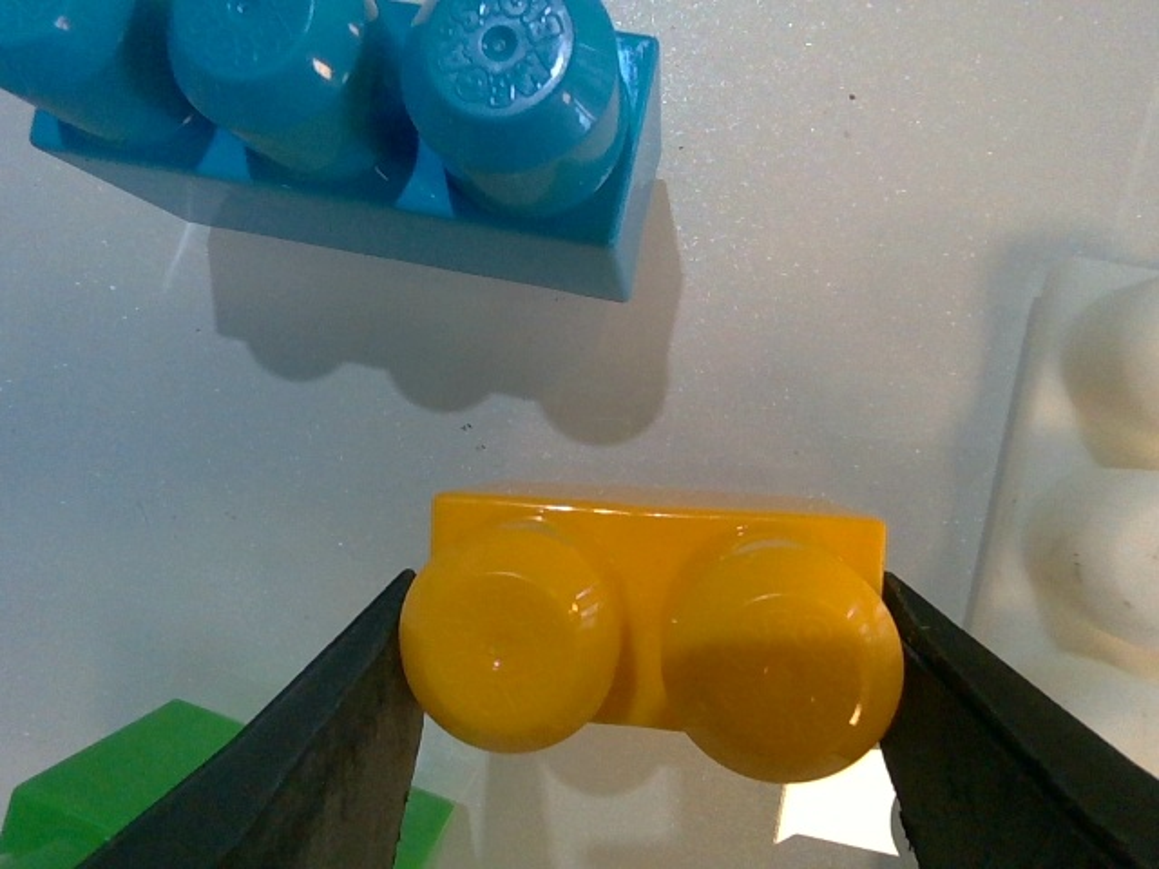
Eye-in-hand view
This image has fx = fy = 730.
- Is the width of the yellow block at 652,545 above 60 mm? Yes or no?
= No
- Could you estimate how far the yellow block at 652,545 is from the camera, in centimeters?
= 9.5
